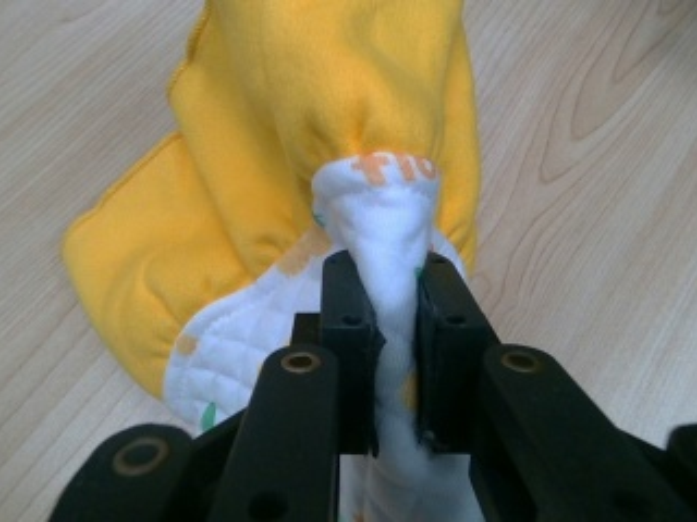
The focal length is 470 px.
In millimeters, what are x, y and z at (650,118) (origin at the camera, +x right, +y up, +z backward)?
(144, 68, -228)

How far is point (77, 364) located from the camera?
18.3 cm

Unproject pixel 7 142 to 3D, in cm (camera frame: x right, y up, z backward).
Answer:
(-15.0, 5.2, -20.3)

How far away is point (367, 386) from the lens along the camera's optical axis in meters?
0.082

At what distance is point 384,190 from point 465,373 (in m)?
0.036

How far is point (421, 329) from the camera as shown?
88 mm

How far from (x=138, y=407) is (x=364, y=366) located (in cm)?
13.7

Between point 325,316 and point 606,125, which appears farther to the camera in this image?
point 606,125

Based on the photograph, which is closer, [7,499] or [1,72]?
[7,499]

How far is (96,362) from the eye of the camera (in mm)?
184

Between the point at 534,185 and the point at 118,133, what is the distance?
18.8cm

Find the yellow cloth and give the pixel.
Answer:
[310, 131]

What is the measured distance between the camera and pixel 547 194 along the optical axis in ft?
0.704

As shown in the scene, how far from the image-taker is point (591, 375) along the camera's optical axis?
19.7cm

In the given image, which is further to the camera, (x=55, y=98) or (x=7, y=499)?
(x=55, y=98)

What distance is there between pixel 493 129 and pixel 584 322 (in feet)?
0.312

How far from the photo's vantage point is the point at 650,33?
239 millimetres

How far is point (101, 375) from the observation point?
183mm
